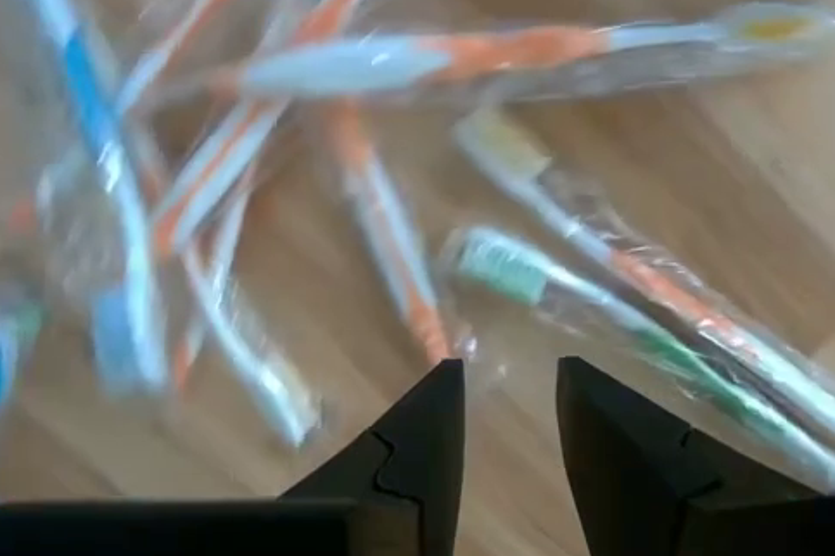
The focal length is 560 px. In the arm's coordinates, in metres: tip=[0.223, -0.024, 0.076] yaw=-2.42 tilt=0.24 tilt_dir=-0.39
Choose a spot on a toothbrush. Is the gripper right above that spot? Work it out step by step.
Toothbrush: at (495, 258)
Where the gripper would land: (522, 298)
Offset right in the image ≈ -0.009 m
Offset up in the image ≈ 0.014 m
Image right, in the arm's axes = (cos(yaw), sin(yaw)) = (cos(-2.42), sin(-2.42)) = (-0.751, -0.661)
Image up, in the arm's axes = (-sin(yaw), cos(yaw)) = (0.661, -0.751)
Move = offset right * image right + offset up * image up = -0.009 * (-0.751, -0.661) + 0.014 * (0.661, -0.751) = (0.016, -0.005) m
Goal = tip + move = (0.223, -0.024) + (0.016, -0.005) = (0.239, -0.029) m
Length of the move = sqrt(0.016^2 + (-0.005)^2) = 0.017 m
Lined up (within 0.02 m)? 0.017 < 0.02, so yes
